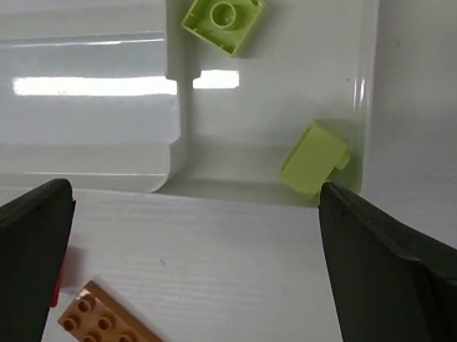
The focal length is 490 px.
After the wrist spins the camera 180 degrees about its viewing axis, where does the orange-brown brick near (95,318) appear, left or right? right
To push the orange-brown brick near (95,318) toward the gripper, which side of it should your hand go on, left or right, as seen from the camera? left
